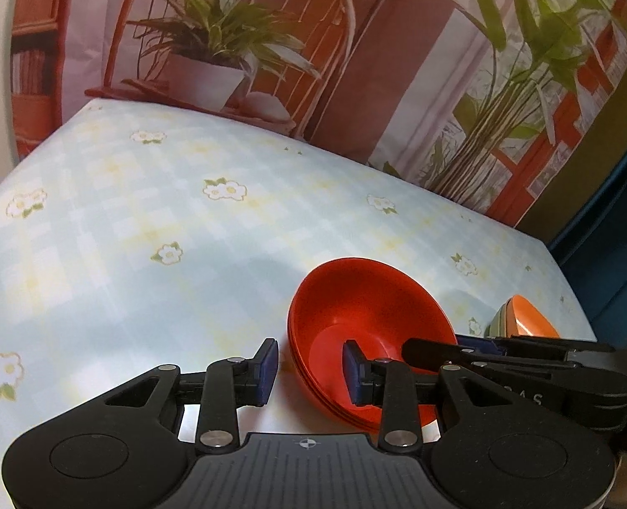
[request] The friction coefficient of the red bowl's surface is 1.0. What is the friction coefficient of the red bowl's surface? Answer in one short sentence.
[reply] The red bowl's surface has a friction coefficient of 1.0.
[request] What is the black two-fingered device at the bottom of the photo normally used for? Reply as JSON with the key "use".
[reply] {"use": "gripping and picking up objects"}
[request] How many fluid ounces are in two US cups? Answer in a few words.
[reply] 16 fluid ounces
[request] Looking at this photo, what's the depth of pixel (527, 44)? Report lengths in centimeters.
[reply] 33.6cm
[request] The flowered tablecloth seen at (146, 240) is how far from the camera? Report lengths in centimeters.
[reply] 22.3cm
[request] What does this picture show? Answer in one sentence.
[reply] A black robotic gripper reaches toward a red bowl on a pale table covering with flowers, with an orange-lined container to the right and a printed scene of plants behind.
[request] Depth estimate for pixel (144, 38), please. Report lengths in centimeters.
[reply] 37.0cm
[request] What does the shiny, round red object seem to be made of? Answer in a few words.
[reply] Smooth plastic, it seems
